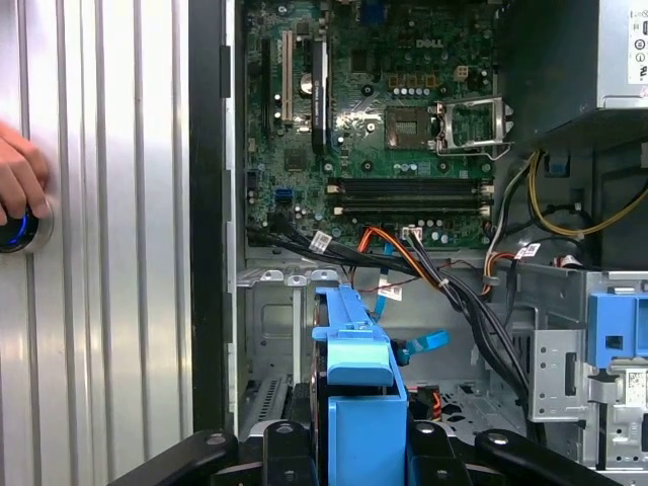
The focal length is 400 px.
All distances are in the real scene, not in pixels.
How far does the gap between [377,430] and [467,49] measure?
1.301 ft

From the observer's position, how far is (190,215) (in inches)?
9.54

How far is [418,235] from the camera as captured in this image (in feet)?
1.24

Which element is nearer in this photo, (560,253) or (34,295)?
(560,253)

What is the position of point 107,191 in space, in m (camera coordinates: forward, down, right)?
(0.419, -0.059, -0.225)

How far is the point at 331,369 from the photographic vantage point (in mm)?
110

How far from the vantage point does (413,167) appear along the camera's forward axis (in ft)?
1.29

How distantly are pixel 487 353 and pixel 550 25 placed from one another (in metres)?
0.26

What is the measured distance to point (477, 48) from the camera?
0.39m

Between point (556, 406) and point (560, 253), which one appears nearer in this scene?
point (556, 406)

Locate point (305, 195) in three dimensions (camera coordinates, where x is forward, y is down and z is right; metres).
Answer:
(0.398, -0.051, -0.016)

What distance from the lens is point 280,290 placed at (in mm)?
414

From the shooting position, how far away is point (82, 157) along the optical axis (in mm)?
418

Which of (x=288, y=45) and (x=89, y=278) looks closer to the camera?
(x=288, y=45)

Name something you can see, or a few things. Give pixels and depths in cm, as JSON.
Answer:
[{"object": "disk", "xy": [356, 354], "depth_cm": 11.4}, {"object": "blue-lit button", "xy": [22, 231], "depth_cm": 39.4}]

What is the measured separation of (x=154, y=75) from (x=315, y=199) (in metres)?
0.21

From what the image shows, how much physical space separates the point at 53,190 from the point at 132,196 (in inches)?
3.33

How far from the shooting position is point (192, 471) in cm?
9.5
